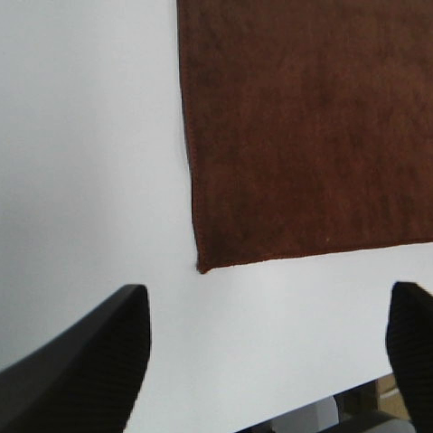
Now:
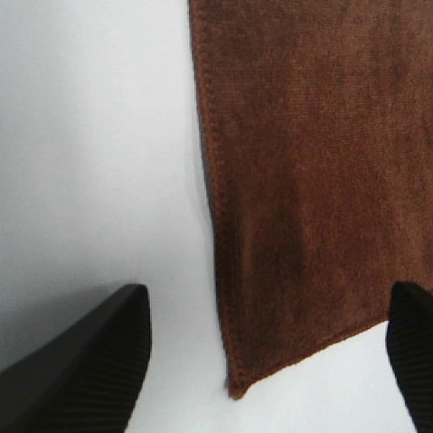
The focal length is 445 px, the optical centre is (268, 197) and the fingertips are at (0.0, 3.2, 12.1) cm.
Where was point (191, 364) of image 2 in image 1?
[175, 247]
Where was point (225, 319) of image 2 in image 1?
[196, 226]
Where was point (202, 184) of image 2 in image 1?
[184, 151]
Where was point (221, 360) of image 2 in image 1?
[194, 250]
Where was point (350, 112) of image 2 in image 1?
[286, 120]
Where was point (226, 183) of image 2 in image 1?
[198, 150]
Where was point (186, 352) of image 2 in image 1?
[172, 239]
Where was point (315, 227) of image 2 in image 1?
[259, 185]
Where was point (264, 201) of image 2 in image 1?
[222, 163]
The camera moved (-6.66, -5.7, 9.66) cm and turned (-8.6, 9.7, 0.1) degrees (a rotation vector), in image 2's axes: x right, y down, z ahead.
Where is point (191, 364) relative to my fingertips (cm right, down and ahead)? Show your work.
In image 1: (175, 247)
Lens distortion: small
With the camera's turn undone = (175, 247) rotated by (8.6, -9.7, -0.1) degrees = (93, 181)
Parallax in y = 181 - 364 = -183 px
Pixels from centre = 181 - 197 = -16 px
Depth = (focal length * move down - pixels from centre * move ahead) / parallax = (445 * (-5.7) - (-16) * 9.66) / (-183) = (-2536.5 - (-154.56)) / (-183) = -2381.94 / (-183) = 13.0 cm
Right of the camera = (x - centre x) * depth / focal length = (191 - 268) * 13.0 / 445 = -2.2 cm
Down from the camera = (y - centre y) * depth / focal length = (364 - 197) * 13.0 / 445 = 4.9 cm
From the fingertips = (right, down, depth) - fingertips = (-2.2, 4.9, 13.0) - (0.0, 3.2, 12.1) = (-2.2, 1.7, 0.9) cm
Would closing now pinch that exact spot? no
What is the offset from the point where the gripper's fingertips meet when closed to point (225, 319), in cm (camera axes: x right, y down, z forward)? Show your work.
In image 1: (196, 226)
Lens distortion: small
With the camera's turn undone = (196, 226) rotated by (8.6, -9.7, -0.1) degrees = (115, 159)
Parallax in y = 159 - 319 = -160 px
Pixels from centre = 159 - 197 = -38 px
Depth = (focal length * move down - pixels from centre * move ahead) / parallax = (445 * (-5.7) - (-38) * 9.66) / (-160) = (-2536.5 - (-367.08)) / (-160) = -2169.42 / (-160) = 13.6 cm
Right of the camera = (x - centre x) * depth / focal length = (225 - 268) * 13.6 / 445 = -1.3 cm
Down from the camera = (y - centre y) * depth / focal length = (319 - 197) * 13.6 / 445 = 3.7 cm
From the fingertips = (right, down, depth) - fingertips = (-1.3, 3.7, 13.6) - (0.0, 3.2, 12.1) = (-1.3, 0.5, 1.5) cm
Would closing now pinch that exact spot? maybe
